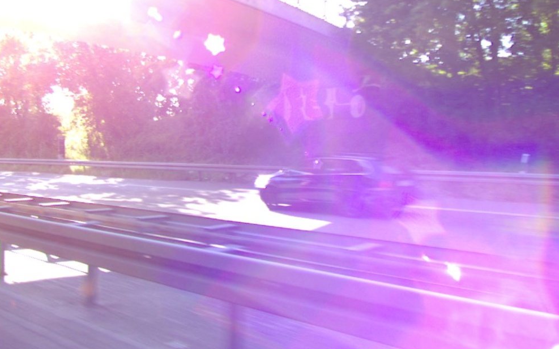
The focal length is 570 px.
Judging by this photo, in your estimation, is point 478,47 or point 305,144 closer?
point 478,47

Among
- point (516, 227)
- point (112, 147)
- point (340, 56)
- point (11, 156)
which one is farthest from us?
point (11, 156)

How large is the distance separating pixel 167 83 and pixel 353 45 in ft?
61.4

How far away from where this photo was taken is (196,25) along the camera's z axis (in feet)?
56.7

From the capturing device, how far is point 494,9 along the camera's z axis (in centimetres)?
1856

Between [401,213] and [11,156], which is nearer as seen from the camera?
[401,213]

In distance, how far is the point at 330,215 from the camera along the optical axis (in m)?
13.4

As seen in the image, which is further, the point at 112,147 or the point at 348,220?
the point at 112,147

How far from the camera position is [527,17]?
60.0 feet

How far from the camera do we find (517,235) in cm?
1050

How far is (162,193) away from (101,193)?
7.80 ft

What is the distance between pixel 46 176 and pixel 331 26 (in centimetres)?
1939

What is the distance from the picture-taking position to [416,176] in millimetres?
11955

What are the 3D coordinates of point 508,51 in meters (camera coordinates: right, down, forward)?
(8.24, -4.31, 19.93)

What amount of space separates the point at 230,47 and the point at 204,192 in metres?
5.11

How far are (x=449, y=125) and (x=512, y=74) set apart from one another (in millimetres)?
3145

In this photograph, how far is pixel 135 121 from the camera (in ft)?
132

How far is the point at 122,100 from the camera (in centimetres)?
3565

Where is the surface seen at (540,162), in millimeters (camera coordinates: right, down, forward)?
(8907, -395, 19227)

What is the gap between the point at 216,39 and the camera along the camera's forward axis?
1819 cm

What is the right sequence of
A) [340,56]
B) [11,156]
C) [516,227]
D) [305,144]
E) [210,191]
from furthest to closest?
[11,156] → [305,144] → [340,56] → [210,191] → [516,227]

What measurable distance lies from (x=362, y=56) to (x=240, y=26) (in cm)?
633

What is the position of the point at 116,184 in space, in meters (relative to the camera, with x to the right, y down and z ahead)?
(-7.19, 0.39, 25.13)
